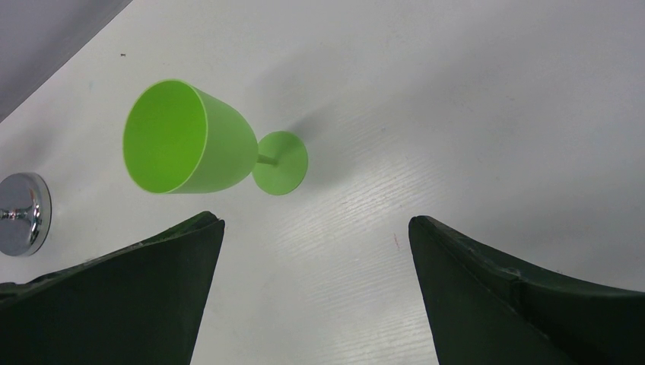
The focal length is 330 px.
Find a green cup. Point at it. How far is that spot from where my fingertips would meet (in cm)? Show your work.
Where the fingertips would meet: at (314, 221), depth ~ 14.9 cm
Green cup: at (186, 119), depth ~ 27.2 cm
Forward = object depth - fingertip depth = 27.2 - 14.9 = 12.3 cm
Right of the fingertips ~ -10.8 cm
Down from the fingertips ~ -6.9 cm
Distance = sqrt(forward**2 + right**2 + down**2) = sqrt(12.3**2 + (-10.8)**2 + (-6.9)**2) = 17.8 cm
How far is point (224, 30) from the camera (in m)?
0.431
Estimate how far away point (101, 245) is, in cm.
49.4
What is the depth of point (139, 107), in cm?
24.6
